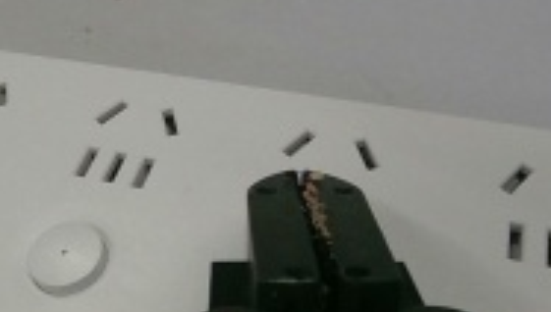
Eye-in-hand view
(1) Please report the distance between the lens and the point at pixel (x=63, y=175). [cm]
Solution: 12.8
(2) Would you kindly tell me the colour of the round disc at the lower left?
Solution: The round disc is white or light grey.
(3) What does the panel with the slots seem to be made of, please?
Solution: It seems to be made of plastic.
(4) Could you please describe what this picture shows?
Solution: A dark gripper-like part with a slot down its middle reaches over a pale panel that has several slanted slots and a round knob-like disc, with a plain grey area behind.
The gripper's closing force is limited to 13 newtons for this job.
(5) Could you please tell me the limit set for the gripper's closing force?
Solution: 13 newtons
